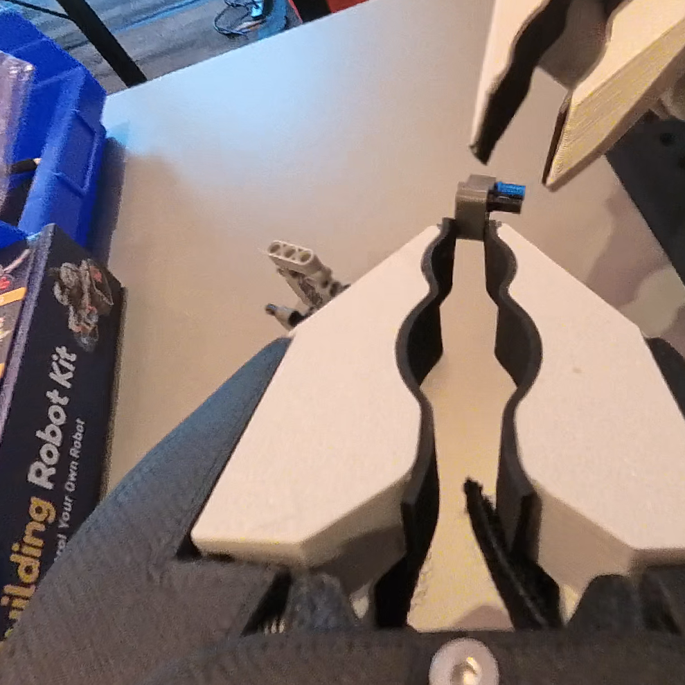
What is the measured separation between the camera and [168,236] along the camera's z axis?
0.401m

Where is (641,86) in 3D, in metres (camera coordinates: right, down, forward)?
(0.082, -0.071, 0.134)

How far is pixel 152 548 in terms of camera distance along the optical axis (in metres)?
0.072

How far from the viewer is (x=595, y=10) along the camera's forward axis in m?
0.168

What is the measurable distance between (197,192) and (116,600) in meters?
0.380

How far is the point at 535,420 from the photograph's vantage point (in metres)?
0.076

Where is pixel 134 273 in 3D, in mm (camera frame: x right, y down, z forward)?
(-124, -47, 392)

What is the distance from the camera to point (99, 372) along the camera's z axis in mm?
335

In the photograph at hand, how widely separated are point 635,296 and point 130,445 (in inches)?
10.12

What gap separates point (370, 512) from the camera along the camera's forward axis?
0.232 ft

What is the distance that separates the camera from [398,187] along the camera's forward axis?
13.33 inches

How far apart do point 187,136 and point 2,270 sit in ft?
0.617

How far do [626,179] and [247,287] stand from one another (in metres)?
0.221

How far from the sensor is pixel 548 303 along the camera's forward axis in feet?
0.319

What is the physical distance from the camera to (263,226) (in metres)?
0.368

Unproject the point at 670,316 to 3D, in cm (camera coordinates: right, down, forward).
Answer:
(14.7, -1.1, 22.2)
